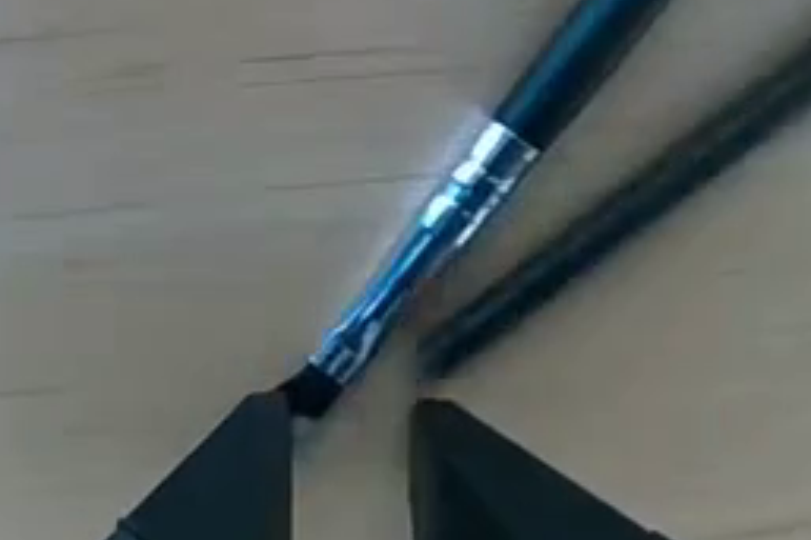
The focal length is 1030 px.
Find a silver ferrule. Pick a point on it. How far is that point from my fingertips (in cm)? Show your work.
Where the fingertips would meet: pixel (368, 453), depth ≈ 11.0 cm
Silver ferrule: pixel (478, 184), depth ≈ 9.7 cm
Ahead = object depth − fingertip depth = 9.7 − 11.0 = -1.3 cm
Right of the fingertips ≈ 0.9 cm
Down from the fingertips ≈ -2.7 cm
Total distance = √(ahead² + right² + down²) = √((-1.3)² + 0.9² + (-2.7)²) = 3.1 cm
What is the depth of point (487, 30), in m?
0.091
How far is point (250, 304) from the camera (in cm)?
9.9
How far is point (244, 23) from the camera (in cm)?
8.9
